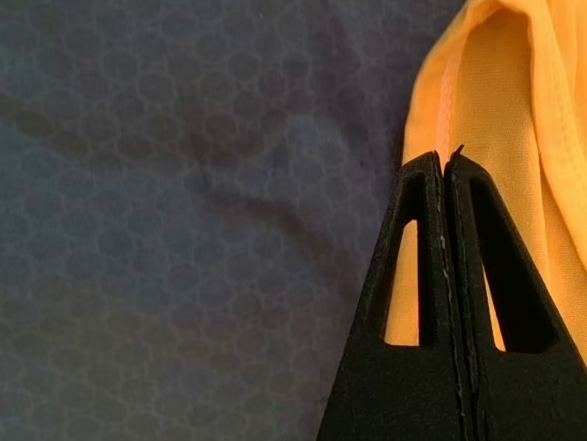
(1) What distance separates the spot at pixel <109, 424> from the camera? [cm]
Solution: Close to 14.4 cm.
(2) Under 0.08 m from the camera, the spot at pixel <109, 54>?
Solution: no
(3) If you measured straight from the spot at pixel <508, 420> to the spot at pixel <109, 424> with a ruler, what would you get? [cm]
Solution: approx 10.3 cm
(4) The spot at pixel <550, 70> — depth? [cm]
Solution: It's roughly 12.9 cm from the lens.
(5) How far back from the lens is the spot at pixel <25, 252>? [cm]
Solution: Somewhere near 13.5 cm.
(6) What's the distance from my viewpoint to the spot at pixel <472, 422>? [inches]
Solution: Close to 2.9 in.
